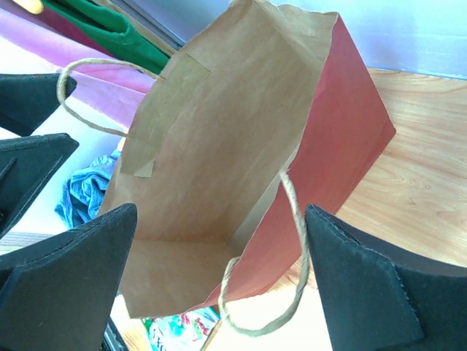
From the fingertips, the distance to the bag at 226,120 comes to 238 millimetres.
